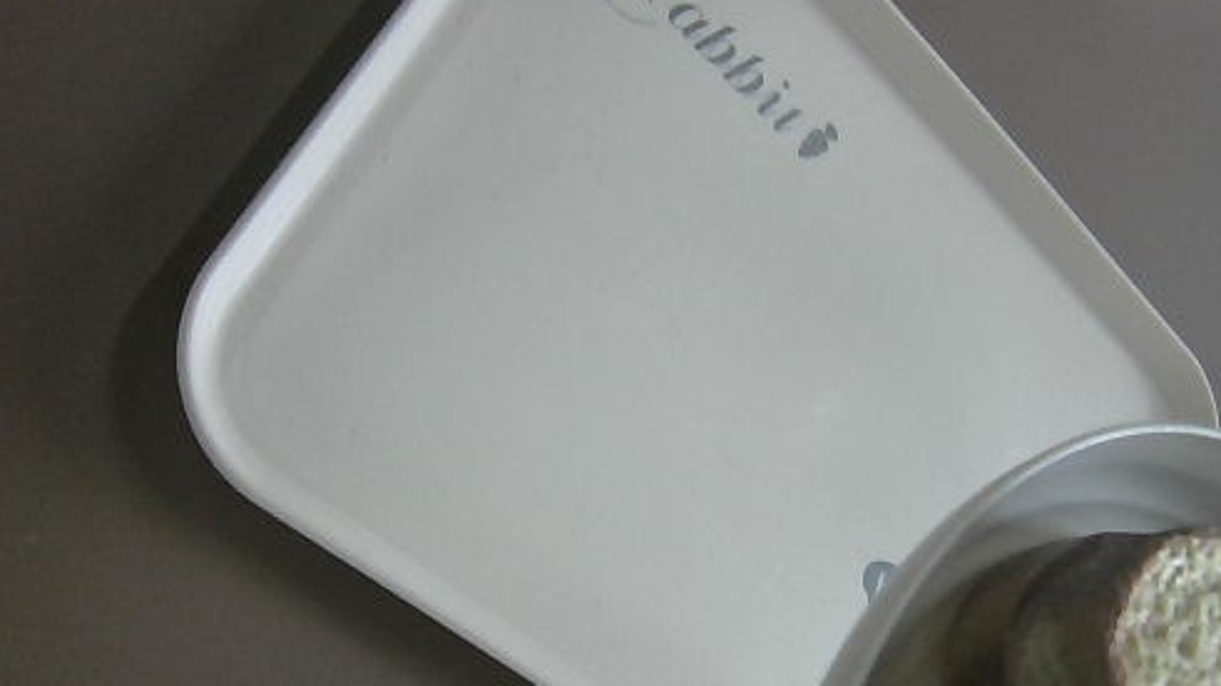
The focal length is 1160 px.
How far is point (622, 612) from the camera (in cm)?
28.9
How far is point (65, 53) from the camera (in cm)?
23.3
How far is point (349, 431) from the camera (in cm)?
25.6
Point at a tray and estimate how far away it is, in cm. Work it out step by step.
Location: (605, 349)
Edges: (379, 38), (856, 573)
Size in pixels = √((856 − 379)² + (573 − 38)²) = 717 px
Real size ≈ 18.8 cm
Distance from the camera = focal length × real size / size in pixels = 1160 × 18.8 / 717 = 30.4 cm
